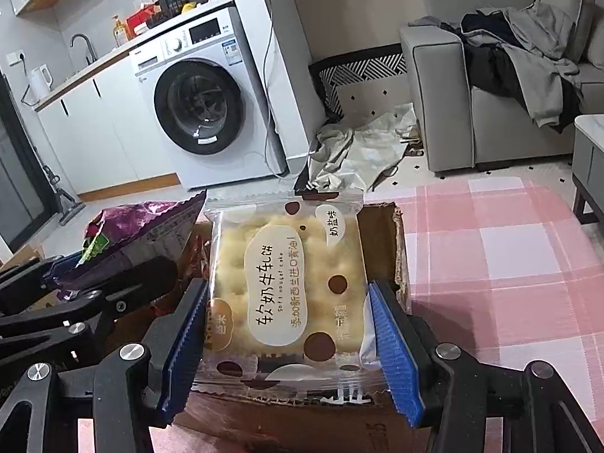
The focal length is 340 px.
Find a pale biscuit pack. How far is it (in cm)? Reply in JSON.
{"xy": [289, 323], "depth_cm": 11.0}
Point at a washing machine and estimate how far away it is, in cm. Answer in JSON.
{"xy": [201, 88], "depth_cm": 199.0}
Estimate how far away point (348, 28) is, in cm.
217.8
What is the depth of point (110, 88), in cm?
218.1
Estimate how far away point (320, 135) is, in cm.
216.6
